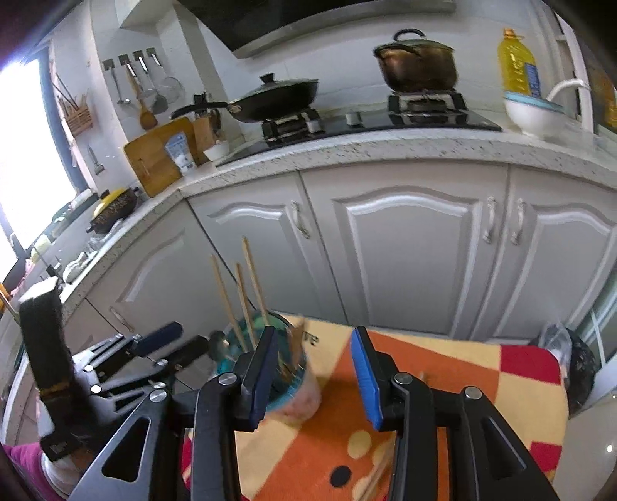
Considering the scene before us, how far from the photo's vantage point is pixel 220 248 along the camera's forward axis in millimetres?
830

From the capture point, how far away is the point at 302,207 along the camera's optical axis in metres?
0.561

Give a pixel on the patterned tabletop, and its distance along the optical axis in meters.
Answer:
(443,370), 0.294 meters

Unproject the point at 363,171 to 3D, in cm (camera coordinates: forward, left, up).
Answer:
(43.5, -10.4, 20.2)

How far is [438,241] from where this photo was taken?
47.5 cm

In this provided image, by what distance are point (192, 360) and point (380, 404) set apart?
151 millimetres

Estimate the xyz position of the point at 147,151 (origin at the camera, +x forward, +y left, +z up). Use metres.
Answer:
(0.729, 0.687, 0.511)

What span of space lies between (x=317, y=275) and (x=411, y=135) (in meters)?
0.488

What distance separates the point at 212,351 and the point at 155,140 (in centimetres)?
99.4

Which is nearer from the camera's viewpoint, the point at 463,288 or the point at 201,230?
the point at 463,288

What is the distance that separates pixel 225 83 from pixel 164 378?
4.228 ft

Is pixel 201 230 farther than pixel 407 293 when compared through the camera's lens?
Yes

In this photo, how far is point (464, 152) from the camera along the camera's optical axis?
0.302 m

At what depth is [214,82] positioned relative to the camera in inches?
31.89

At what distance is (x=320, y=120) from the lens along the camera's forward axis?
0.500 meters

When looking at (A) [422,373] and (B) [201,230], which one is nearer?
(A) [422,373]

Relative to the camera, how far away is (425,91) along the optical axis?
409 mm

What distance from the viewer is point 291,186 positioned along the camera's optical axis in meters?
0.527
